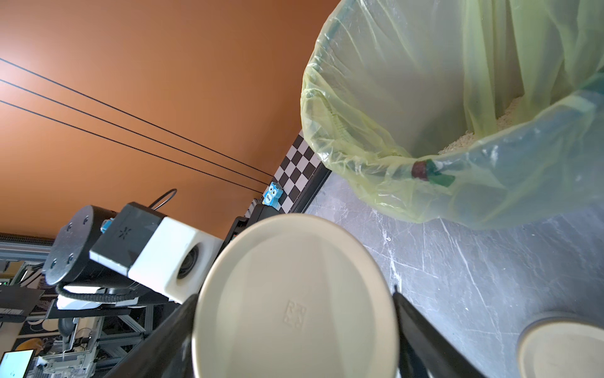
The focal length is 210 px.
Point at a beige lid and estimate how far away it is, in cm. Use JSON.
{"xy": [294, 312], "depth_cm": 7.9}
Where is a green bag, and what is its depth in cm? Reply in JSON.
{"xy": [416, 72], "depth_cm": 27.5}
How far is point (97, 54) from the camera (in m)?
0.434
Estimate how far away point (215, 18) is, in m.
0.492
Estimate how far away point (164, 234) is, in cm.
11.1
